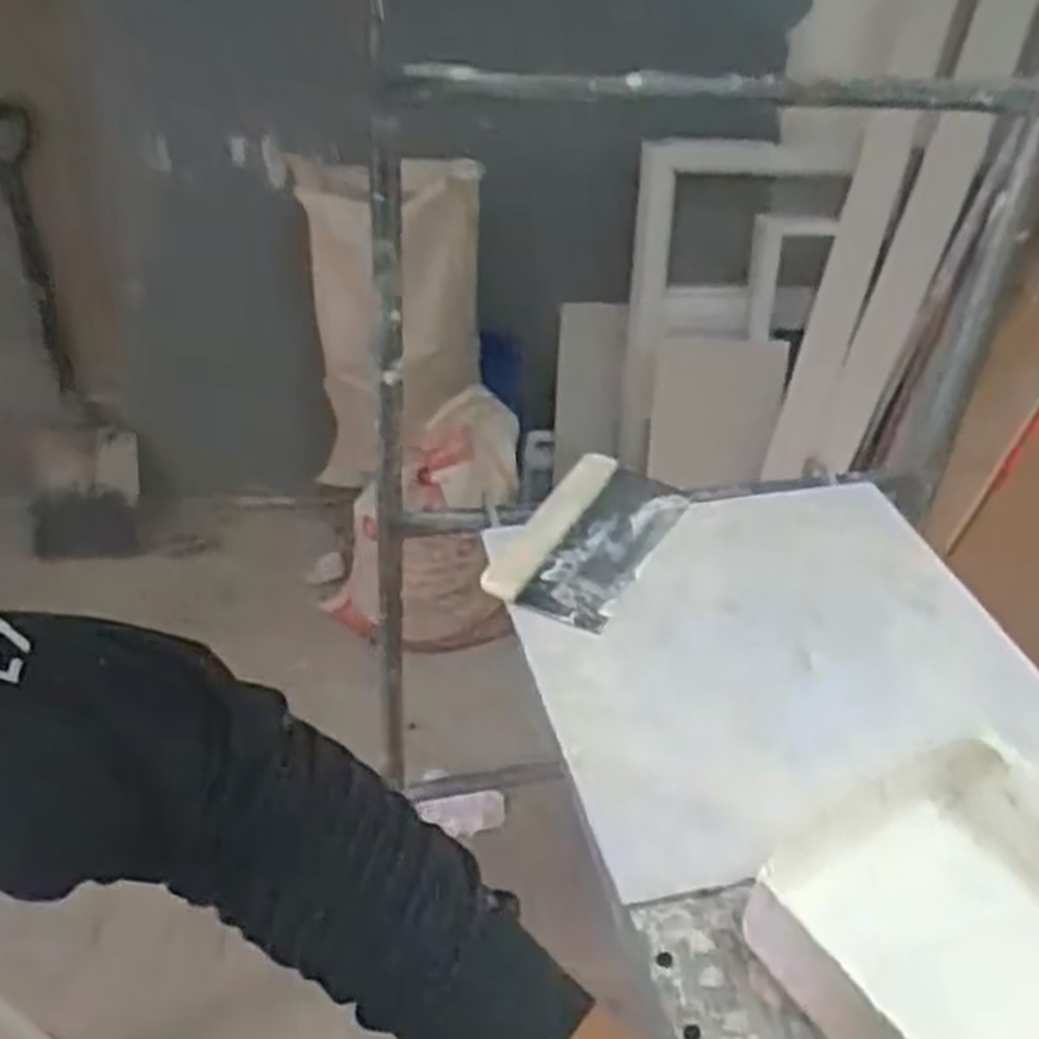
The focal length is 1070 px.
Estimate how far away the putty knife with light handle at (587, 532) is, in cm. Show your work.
Edge pixels: (633, 471), (533, 611)
Physical size ~ 16.8 cm
Size in the image = sqrt((633 - 533)**2 + (611 - 471)**2) = 172 px
Distance from the camera = focal length * physical size / size in the image = 1070 * 16.8 / 172 = 104.5 cm
